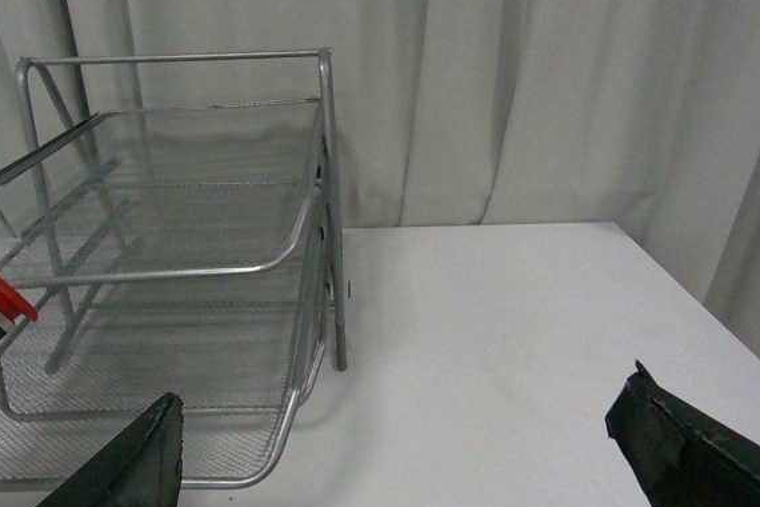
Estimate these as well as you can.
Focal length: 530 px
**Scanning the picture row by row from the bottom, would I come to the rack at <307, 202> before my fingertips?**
Nope.

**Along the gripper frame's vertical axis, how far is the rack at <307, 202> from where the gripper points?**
The gripper's vertical error to the rack at <307, 202>, expressed in its own frame, is 6.6cm down.

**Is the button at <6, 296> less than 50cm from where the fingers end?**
Yep

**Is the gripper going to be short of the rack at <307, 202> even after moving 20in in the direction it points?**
Nope

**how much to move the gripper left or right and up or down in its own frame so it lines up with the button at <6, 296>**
Move the gripper 19.1cm to the left and 8.7cm down.

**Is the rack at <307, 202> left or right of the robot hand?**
Easy: left.

